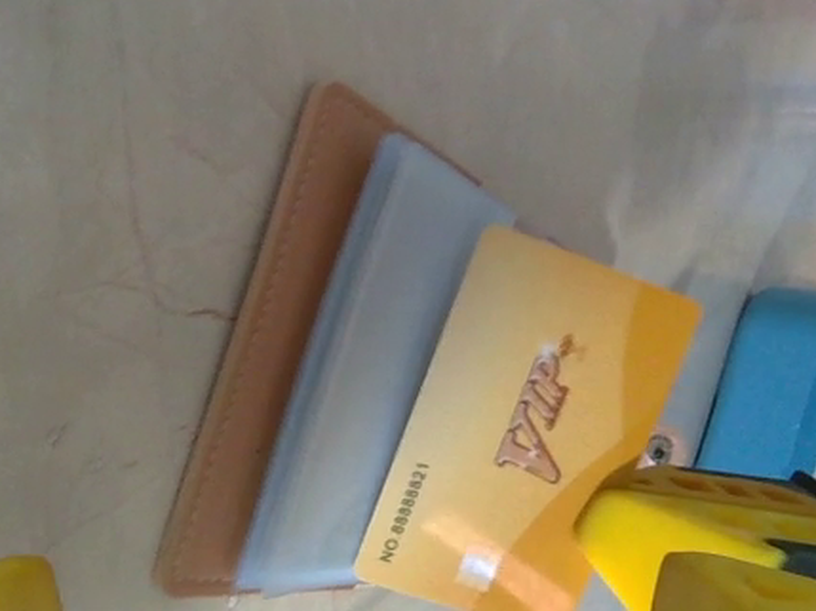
Operator: If the image were mistakenly rotated 180 degrees, which side of centre would the orange-yellow plastic VIP card at (560, 353) land on, left or right?
Robot: left
Operator: Going to the orange-yellow plastic VIP card at (560, 353) and then back again, does the gripper move rightward first, in the camera's view?
Robot: yes
